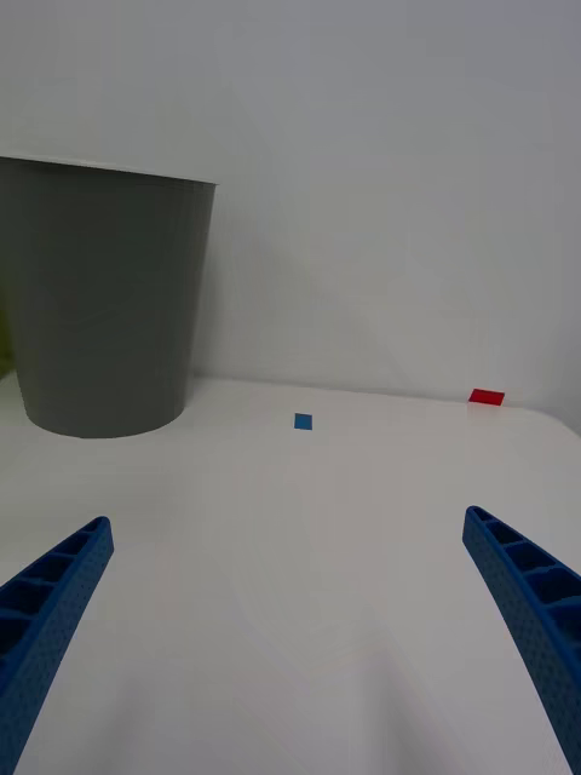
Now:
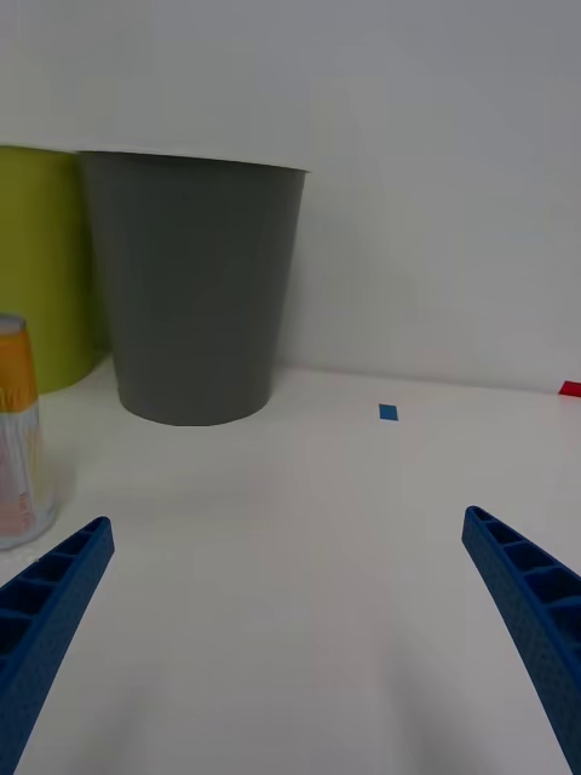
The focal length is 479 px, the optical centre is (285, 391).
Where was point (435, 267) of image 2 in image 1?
[350, 279]
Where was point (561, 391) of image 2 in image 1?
[470, 399]
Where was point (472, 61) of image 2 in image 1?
[379, 86]
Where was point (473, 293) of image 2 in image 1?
[387, 305]
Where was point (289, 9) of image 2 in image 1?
[202, 23]
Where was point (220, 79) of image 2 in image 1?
[134, 87]
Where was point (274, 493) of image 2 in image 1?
[181, 506]
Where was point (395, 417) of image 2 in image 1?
[310, 426]
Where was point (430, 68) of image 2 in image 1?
[340, 90]
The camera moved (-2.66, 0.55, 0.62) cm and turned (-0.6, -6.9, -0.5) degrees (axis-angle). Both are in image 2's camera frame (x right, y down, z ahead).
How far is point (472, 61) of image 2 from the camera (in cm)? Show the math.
In image 1: (379, 86)
Lens distortion: too large to triangulate
Estimated depth ≈ 45.9 cm
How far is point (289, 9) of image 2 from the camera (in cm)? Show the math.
In image 1: (202, 23)
Lens distortion: too large to triangulate
Estimated depth ≈ 45.8 cm
